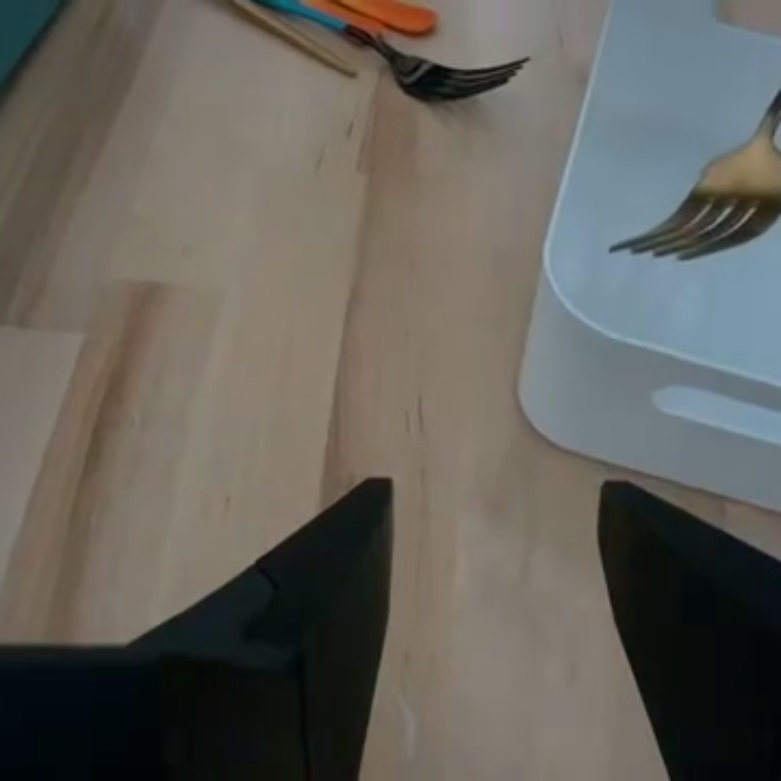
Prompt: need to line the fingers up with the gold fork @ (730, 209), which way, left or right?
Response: right

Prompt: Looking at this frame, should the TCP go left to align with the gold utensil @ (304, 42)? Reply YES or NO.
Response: YES

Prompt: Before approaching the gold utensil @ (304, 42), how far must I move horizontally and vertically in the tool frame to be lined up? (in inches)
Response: 3.1 in left and 4.0 in up

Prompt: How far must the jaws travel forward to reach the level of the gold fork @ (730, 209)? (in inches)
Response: about 4.5 in

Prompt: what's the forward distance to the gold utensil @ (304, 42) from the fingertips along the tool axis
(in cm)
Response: about 27.9 cm

